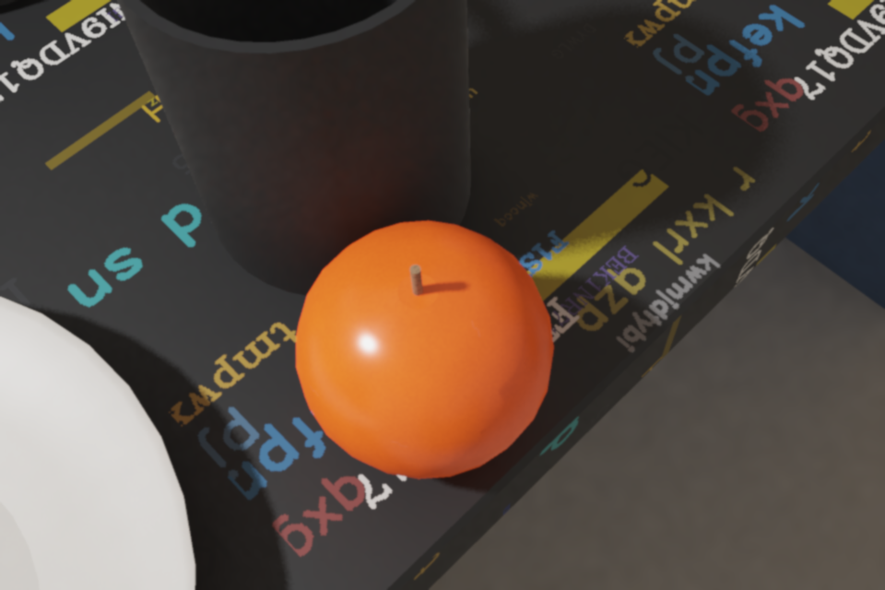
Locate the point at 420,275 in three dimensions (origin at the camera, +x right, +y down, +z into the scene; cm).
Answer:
(-0.5, -0.4, 23.3)

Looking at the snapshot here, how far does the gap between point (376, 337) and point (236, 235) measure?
0.078m

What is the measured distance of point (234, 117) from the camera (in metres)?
0.239

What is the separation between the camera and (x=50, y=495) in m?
0.275

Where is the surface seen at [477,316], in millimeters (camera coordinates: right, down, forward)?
(8, 5, 240)

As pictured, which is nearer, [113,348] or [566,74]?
[113,348]

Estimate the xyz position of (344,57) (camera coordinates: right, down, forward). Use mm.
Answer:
(-21, -51, 223)

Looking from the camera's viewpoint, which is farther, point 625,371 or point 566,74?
point 566,74

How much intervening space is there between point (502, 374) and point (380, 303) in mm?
33

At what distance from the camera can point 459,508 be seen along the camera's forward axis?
278mm

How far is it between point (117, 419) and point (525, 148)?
15.3 cm

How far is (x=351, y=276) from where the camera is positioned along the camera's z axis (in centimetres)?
24.8

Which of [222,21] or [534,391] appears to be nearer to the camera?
[534,391]

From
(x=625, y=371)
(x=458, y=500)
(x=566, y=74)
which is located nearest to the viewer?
(x=458, y=500)

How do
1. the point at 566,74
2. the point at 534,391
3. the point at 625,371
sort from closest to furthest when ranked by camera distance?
the point at 534,391
the point at 625,371
the point at 566,74

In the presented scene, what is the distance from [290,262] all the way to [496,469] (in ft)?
0.271

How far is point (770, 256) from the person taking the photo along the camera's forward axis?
1147mm

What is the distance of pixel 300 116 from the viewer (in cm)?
23.6

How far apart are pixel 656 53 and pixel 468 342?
16.3 cm

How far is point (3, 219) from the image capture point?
0.329 meters

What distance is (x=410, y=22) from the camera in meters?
0.227

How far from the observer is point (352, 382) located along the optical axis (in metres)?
0.240

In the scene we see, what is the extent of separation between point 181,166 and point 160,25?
0.387 ft
